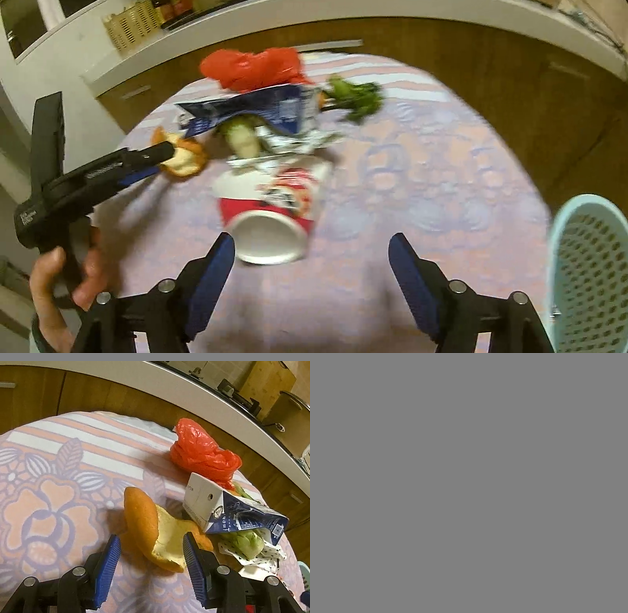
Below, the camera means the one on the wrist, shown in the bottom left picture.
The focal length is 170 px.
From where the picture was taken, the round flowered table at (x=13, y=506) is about 10.2 centimetres away.
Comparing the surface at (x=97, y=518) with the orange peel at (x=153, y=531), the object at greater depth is the surface at (x=97, y=518).
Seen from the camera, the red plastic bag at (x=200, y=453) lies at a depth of 18.1 centimetres.
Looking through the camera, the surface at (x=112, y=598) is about 9.8 centimetres away.
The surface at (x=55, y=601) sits 5.8 centimetres from the camera.
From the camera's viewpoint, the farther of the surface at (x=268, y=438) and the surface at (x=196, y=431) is the surface at (x=268, y=438).
